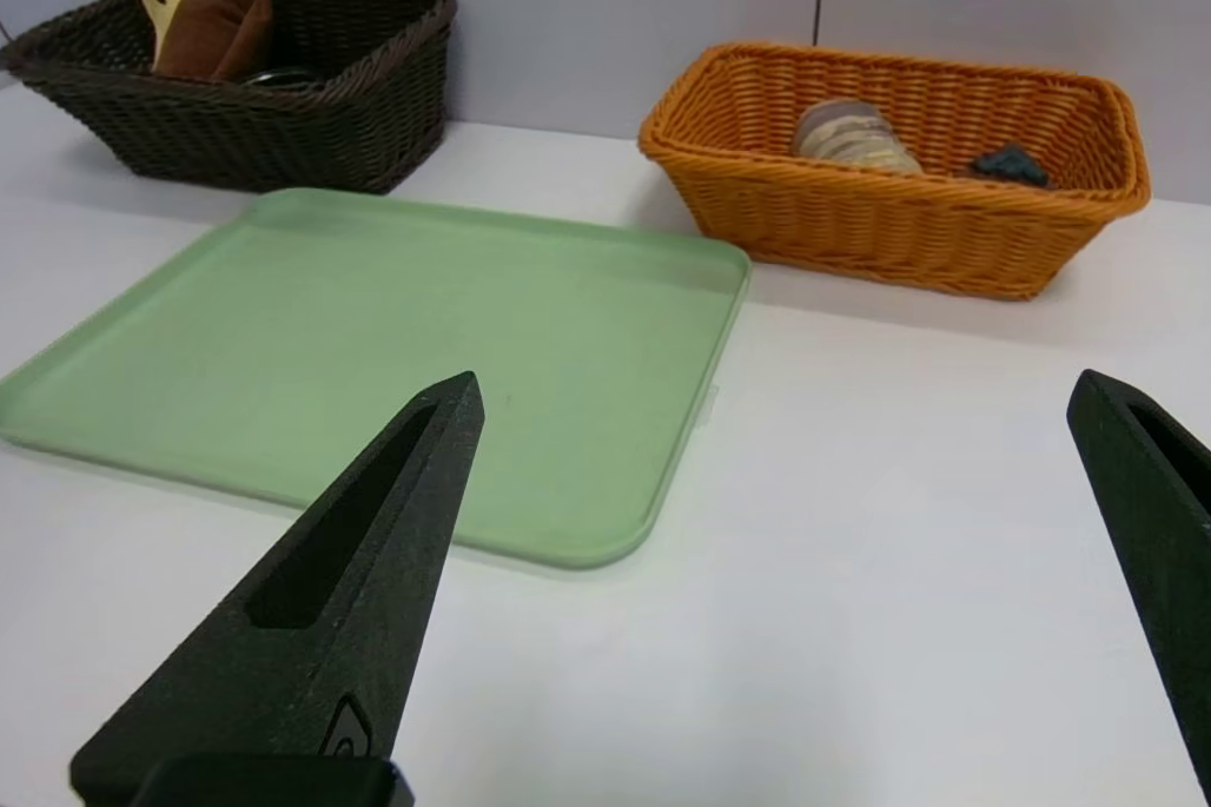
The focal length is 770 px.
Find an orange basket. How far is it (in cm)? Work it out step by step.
Pixel: (944, 231)
Edge pixels: (640, 145), (1149, 196)
Span in the image = sqrt((1149 - 640)**2 + (196 - 145)**2) = 512 px
Physical span ~ 28.6 cm
Depth = focal length * physical span / span in the image = 770 * 28.6 / 512 = 43.0 cm
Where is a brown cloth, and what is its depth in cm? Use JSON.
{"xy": [216, 39], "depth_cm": 59.5}
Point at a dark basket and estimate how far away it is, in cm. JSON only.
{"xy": [342, 133], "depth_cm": 54.0}
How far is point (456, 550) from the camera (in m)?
0.356
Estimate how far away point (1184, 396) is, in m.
0.426
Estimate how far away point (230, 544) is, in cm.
36.0
